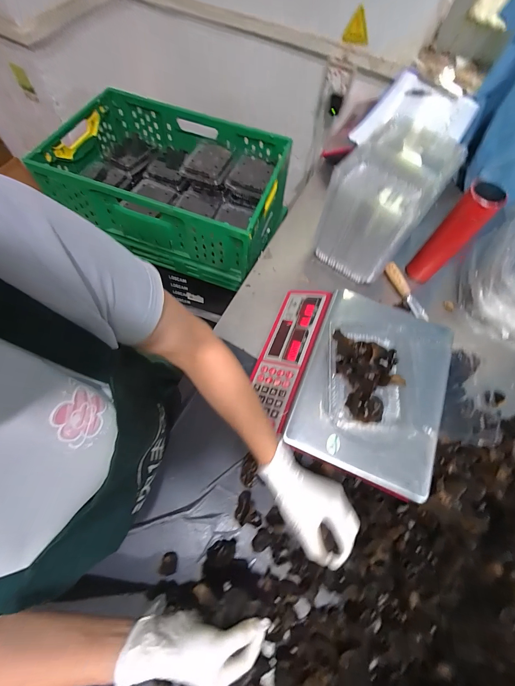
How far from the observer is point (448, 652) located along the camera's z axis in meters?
0.376

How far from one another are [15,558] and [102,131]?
1116 mm

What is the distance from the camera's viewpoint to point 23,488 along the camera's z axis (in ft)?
0.713

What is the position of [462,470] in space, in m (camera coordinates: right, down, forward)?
(0.338, 0.209, 0.483)

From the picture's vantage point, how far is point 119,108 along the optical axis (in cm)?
89.9

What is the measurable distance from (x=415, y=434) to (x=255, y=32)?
3.935ft

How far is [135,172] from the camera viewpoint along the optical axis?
0.901 m

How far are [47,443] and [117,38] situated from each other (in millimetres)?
1515

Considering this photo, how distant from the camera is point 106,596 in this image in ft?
1.373

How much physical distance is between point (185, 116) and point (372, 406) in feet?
3.135

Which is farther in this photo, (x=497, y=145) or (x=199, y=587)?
(x=497, y=145)

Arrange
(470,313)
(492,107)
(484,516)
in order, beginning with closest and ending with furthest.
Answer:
(484,516) < (470,313) < (492,107)

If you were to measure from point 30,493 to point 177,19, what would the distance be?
137.9 cm

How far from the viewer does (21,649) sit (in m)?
0.304

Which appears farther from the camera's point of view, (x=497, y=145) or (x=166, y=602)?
(x=497, y=145)

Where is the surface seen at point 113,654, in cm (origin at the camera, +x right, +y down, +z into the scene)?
(-15.5, 33.6, 31.6)

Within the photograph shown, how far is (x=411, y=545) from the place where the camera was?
44.7 cm

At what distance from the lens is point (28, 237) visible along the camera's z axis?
0.601 feet

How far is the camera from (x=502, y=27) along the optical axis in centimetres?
68.8

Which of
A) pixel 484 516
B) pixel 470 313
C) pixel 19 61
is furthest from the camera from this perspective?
pixel 19 61

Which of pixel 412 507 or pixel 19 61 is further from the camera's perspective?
pixel 19 61

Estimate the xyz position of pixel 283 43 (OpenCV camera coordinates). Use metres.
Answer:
(0.080, -0.909, 0.888)

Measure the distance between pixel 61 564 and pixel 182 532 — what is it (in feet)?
0.721
